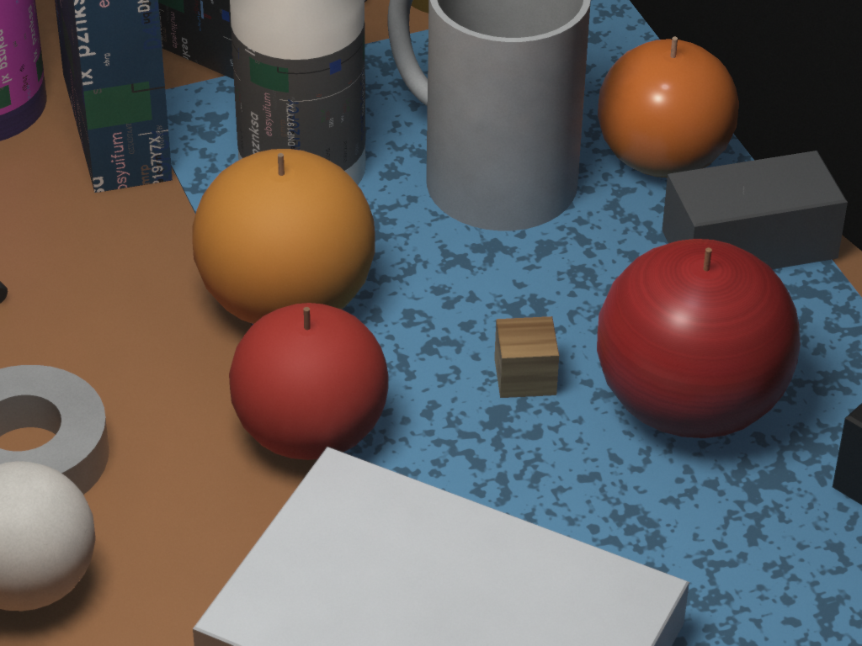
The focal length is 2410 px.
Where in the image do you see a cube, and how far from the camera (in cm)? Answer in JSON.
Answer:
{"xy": [526, 357], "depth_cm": 99.8}

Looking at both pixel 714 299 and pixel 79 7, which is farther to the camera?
pixel 79 7

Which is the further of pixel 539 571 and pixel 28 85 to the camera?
pixel 28 85

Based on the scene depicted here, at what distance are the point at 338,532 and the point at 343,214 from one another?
0.492 ft

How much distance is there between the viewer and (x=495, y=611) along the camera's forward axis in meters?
0.895

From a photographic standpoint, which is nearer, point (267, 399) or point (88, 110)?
point (267, 399)

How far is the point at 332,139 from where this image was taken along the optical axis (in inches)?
42.54

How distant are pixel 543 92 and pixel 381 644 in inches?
10.93

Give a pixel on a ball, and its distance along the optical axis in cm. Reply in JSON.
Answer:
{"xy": [41, 536], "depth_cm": 89.2}

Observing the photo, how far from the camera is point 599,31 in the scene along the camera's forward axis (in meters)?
1.203

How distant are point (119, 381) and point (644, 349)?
0.226 metres

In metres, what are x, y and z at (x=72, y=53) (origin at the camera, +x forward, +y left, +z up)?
(1.091, 0.162, 0.122)

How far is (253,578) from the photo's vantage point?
905mm

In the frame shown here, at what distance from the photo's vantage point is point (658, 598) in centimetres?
90.1

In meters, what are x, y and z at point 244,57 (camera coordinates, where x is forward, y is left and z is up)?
(1.057, 0.082, 0.116)

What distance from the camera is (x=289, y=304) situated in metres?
1.005

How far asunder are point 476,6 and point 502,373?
18.3cm

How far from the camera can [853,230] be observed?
1662 millimetres

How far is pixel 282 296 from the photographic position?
3.285 feet
